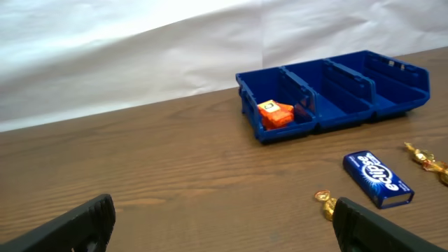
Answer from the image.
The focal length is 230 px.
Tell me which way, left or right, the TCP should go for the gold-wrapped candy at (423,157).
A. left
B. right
B.
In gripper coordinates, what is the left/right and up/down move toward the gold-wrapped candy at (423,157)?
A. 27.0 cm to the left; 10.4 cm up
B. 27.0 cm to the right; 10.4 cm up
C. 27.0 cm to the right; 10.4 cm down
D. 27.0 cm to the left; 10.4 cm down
C.
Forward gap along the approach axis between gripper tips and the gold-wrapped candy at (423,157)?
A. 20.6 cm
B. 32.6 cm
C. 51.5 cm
A.
